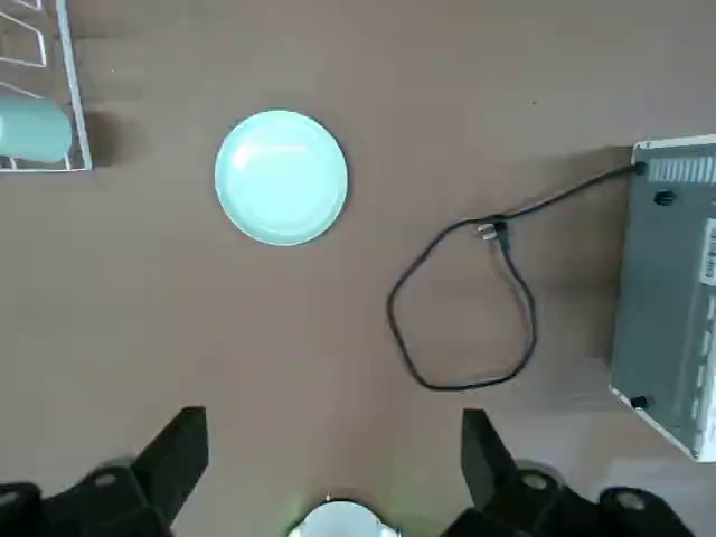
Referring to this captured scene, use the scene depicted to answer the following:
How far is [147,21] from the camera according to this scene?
1.824 ft

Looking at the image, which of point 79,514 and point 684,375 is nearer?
point 79,514

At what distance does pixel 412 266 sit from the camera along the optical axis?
62.6 centimetres

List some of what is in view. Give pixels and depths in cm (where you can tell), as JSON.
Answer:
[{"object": "looped black cord", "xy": [464, 302]}, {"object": "mint-green plate", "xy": [282, 177], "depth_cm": 59.0}]

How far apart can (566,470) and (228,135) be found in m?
0.73

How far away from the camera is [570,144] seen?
588 millimetres

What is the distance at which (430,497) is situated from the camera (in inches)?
28.06

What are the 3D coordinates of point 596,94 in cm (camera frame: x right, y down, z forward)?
(31.3, -23.8, 56.9)

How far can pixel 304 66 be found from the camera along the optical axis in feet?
1.86

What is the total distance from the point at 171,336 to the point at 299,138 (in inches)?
13.83

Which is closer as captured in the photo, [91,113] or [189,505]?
[91,113]

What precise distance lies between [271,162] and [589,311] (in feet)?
1.66

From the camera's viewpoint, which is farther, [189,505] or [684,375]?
[189,505]

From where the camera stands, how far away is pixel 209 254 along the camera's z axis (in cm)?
62.5

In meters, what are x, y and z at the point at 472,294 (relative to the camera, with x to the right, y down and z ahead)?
(0.166, 0.030, 0.641)

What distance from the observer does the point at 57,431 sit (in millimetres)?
696

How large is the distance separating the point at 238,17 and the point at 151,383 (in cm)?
54.2

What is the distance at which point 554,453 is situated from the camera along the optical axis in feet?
2.27
